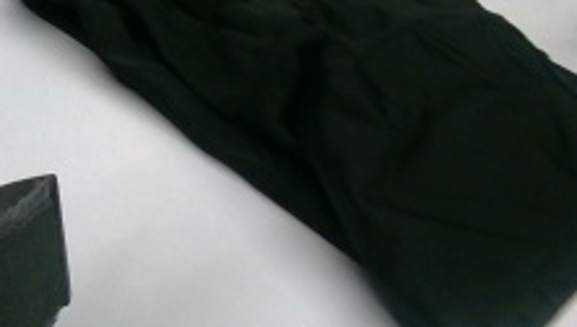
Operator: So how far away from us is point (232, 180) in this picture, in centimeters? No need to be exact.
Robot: Approx. 19 cm
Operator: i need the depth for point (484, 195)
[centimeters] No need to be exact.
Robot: Approx. 21 cm
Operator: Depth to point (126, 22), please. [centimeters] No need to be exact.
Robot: Approx. 23 cm
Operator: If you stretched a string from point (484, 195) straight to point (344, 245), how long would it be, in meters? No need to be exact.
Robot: Approx. 0.06 m
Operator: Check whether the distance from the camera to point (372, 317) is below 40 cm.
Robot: Yes
